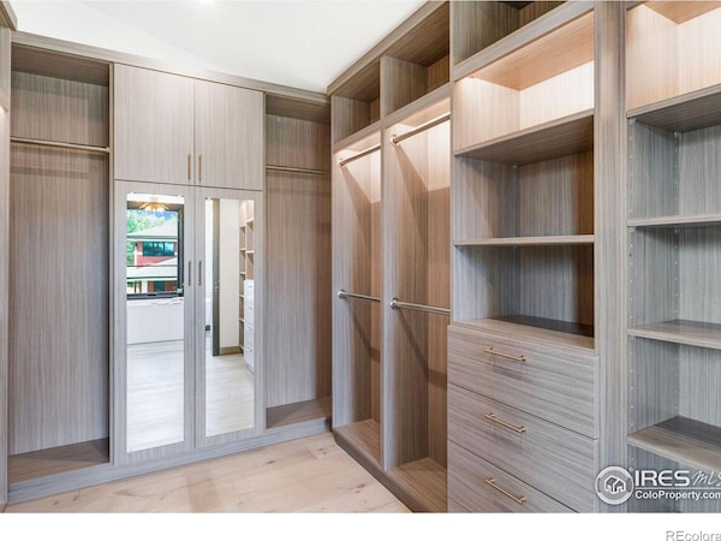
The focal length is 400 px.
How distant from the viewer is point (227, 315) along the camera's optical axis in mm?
2705

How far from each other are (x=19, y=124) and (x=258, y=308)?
182 centimetres

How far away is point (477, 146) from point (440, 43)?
918mm

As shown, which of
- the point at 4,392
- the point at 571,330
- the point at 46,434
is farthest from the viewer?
the point at 46,434

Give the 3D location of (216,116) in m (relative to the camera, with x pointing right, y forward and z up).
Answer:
(-0.93, 2.59, 1.00)

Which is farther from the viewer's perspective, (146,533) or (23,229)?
(23,229)

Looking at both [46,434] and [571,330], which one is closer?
[571,330]

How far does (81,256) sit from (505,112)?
104 inches

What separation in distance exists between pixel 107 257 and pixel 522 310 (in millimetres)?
2558

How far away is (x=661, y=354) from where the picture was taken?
1.34 m

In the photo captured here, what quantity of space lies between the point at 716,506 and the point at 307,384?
2.59 m

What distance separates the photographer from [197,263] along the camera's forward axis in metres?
2.55

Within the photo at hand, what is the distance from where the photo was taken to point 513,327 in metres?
1.65

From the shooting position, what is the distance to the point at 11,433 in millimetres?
2426

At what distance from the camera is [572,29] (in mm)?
1377

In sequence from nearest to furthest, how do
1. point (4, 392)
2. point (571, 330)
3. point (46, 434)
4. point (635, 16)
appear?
1. point (635, 16)
2. point (571, 330)
3. point (4, 392)
4. point (46, 434)

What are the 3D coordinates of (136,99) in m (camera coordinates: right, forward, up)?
(-1.33, 2.36, 1.01)

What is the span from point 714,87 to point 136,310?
2.73 metres

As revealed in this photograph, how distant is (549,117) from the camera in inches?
69.0

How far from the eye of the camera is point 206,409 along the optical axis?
2.60 meters

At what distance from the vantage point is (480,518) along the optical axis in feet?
4.89

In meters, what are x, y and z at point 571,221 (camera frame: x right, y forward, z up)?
(0.90, 1.71, 0.21)

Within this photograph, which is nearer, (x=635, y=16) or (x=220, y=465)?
(x=635, y=16)
